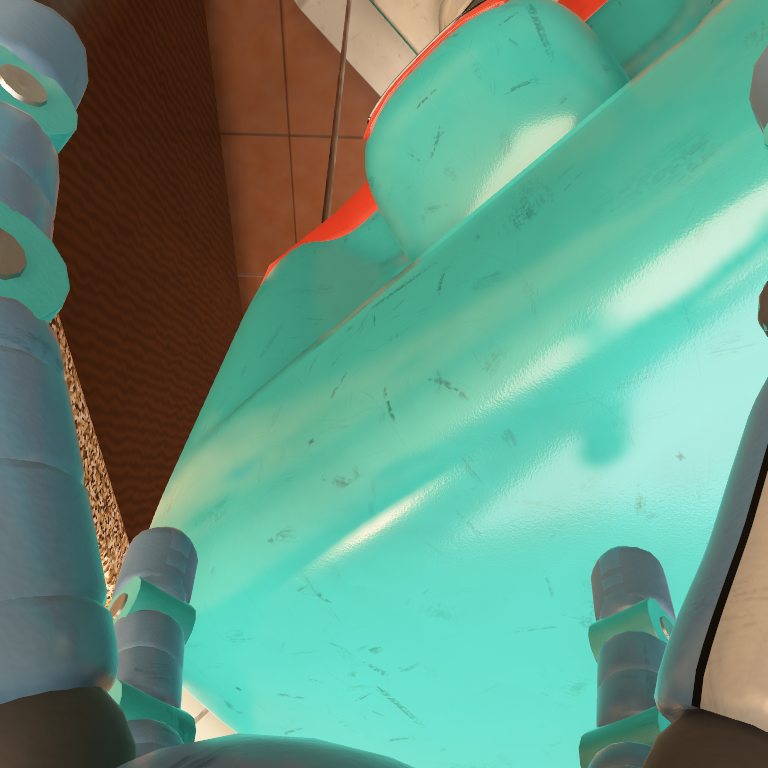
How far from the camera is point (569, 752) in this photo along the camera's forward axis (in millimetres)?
249

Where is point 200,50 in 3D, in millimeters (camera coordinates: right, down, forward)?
(-302, -549, 1153)

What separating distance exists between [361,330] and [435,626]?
0.310 ft

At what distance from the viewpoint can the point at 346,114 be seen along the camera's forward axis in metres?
1.300

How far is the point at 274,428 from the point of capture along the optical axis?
0.755 feet

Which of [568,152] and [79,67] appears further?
[568,152]

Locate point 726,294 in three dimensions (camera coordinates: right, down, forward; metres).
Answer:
(0.072, -0.019, 0.147)

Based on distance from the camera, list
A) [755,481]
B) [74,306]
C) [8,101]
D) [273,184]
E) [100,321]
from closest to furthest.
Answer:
1. [755,481]
2. [8,101]
3. [74,306]
4. [100,321]
5. [273,184]

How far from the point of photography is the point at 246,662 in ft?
0.767

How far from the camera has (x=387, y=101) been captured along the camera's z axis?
292 mm

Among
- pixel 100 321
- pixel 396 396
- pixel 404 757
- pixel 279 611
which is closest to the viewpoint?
pixel 396 396

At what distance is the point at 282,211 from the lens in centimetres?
142.2

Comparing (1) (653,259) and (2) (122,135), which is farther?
(2) (122,135)

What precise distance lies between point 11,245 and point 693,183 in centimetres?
13.7

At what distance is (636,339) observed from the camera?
15.6 cm

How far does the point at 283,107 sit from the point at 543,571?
1.261 metres

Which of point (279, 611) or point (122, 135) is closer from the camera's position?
point (279, 611)

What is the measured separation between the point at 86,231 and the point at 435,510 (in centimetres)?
70.2

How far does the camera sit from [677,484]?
17.2cm

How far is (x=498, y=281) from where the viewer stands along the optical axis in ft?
0.595

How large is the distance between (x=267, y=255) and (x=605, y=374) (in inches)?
54.40

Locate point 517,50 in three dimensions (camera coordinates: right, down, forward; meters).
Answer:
(0.049, -0.121, 0.255)

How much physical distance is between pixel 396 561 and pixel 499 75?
0.583ft
